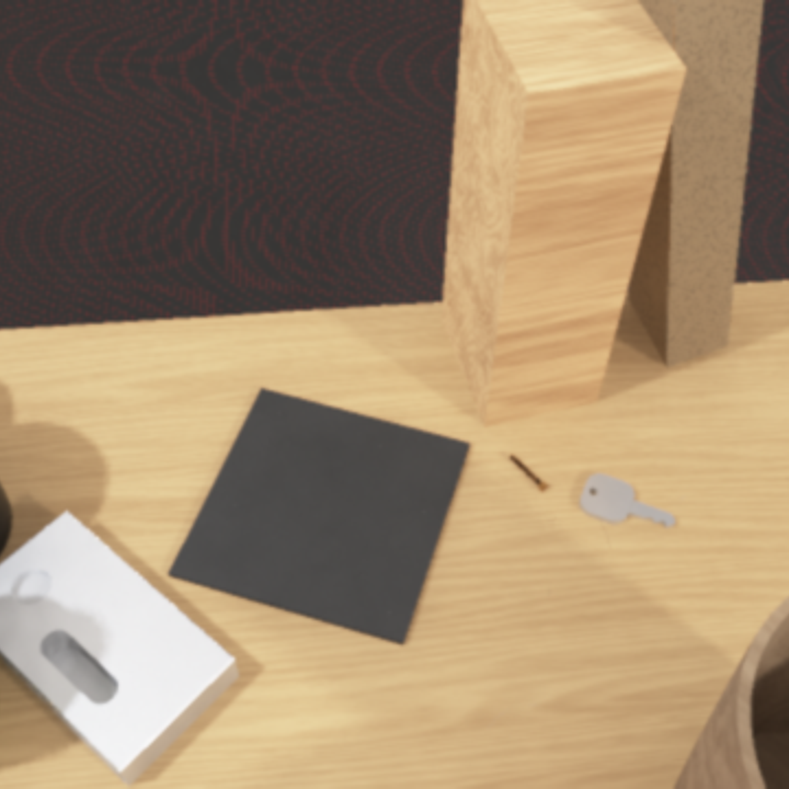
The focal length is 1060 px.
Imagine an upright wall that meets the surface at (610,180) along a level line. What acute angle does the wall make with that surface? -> ~0 deg.
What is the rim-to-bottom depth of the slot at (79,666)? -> ~17 millimeters.
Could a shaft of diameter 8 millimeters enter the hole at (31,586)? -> Yes.
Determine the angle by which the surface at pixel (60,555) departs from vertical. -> ~90 deg.
